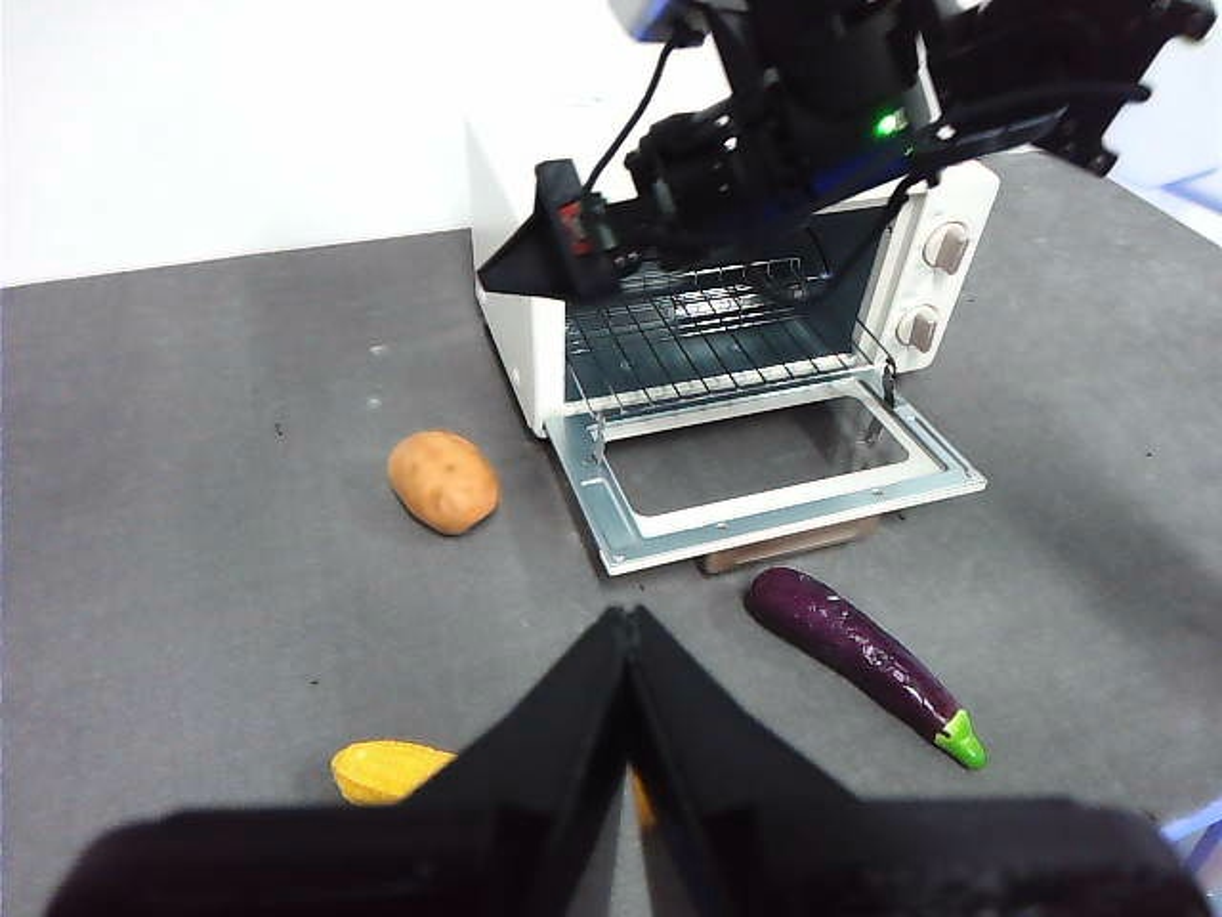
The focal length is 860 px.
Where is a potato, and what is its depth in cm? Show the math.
Pixel: (443, 478)
Opposite edges: (411, 436), (476, 523)
Apparent size = sqrt((476 - 411)^2 + (523 - 436)^2) = 109 px
Actual size: about 7.9 cm
Depth = focal length * actual size / apparent size = 860 * 7.9 / 109 = 62.3 cm
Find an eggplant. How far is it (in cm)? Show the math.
Pixel: (791, 602)
Opposite edges: (859, 686), (892, 639)
Apparent size = sqrt((892 - 859)^2 + (686 - 639)^2) = 57 px
Actual size: about 3.5 cm
Depth = focal length * actual size / apparent size = 860 * 3.5 / 57 = 52.8 cm
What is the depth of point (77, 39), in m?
0.702
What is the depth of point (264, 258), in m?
0.866
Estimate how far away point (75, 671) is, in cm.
52.6
